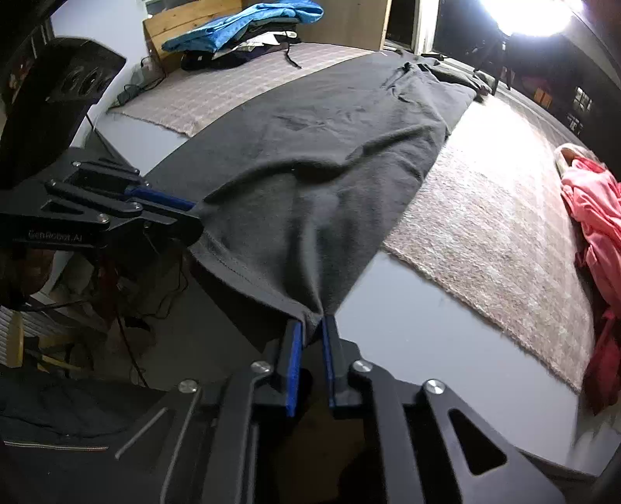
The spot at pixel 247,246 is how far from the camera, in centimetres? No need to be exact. approx. 14 cm
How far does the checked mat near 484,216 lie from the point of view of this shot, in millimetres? approx. 150 mm
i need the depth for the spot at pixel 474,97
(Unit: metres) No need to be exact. approx. 0.28 m
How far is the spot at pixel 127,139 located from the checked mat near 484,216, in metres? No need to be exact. approx. 0.48 m
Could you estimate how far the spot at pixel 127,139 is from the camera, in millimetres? approx. 270 mm
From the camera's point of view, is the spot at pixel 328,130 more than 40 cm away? no
